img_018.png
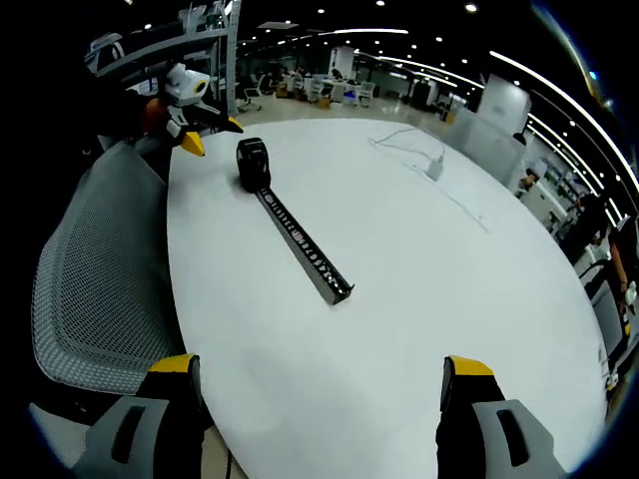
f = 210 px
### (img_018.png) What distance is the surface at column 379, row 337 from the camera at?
0.7ft

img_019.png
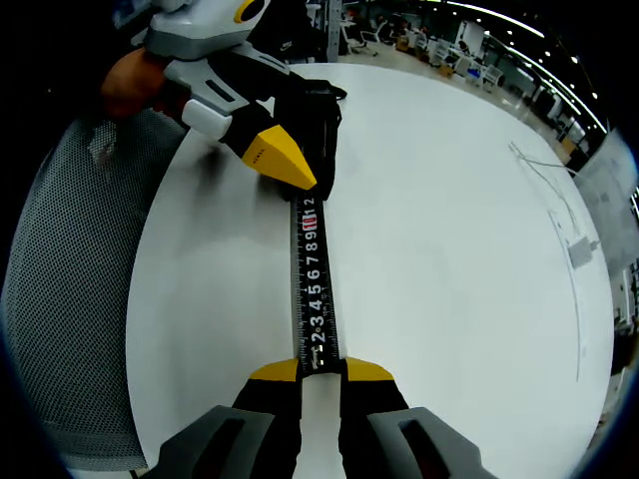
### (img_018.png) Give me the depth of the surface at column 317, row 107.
10.7ft

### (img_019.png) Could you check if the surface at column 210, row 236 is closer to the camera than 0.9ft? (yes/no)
Yes

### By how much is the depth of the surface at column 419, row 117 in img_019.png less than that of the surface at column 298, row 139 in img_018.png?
0.9ft

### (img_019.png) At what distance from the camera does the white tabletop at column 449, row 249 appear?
0.5ft

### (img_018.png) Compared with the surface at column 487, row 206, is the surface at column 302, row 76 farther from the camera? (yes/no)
Yes

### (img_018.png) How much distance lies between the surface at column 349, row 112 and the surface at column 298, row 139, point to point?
12.0ft

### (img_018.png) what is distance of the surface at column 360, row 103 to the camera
12.2ft

